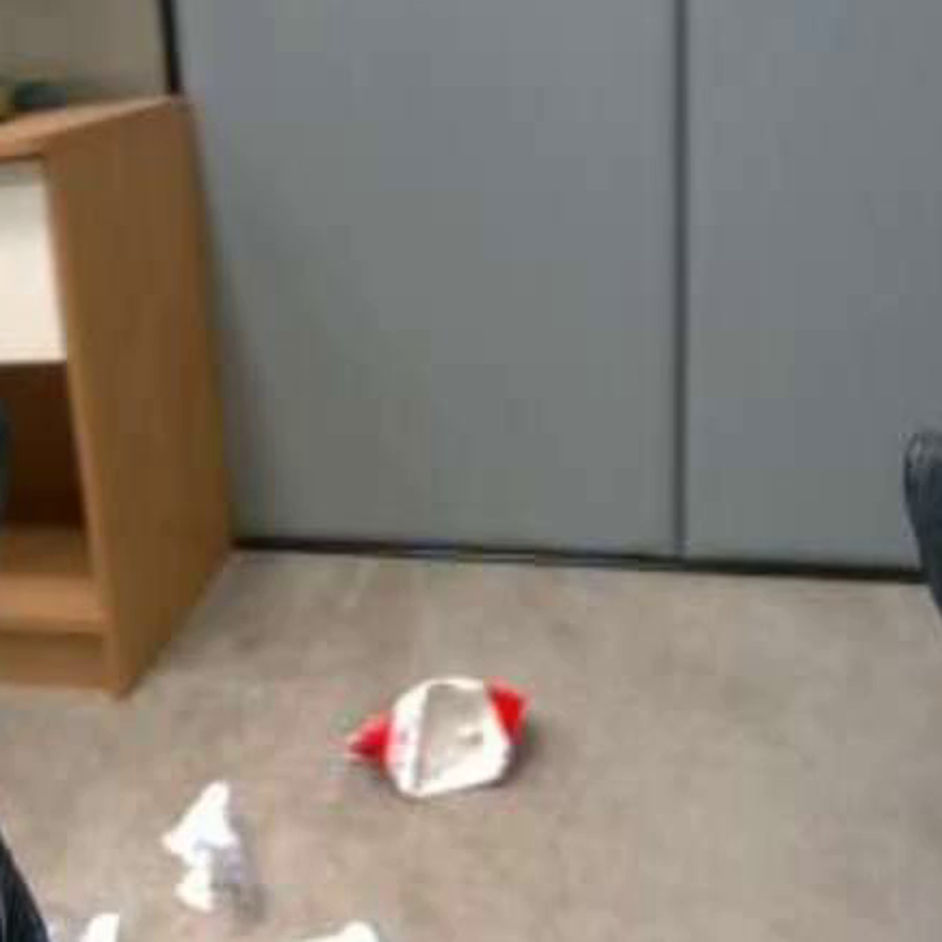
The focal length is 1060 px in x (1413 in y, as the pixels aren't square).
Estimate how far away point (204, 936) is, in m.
0.795
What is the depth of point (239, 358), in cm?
130.7
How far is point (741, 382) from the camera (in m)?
1.140
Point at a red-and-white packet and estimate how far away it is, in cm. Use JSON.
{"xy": [447, 737], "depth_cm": 92.1}
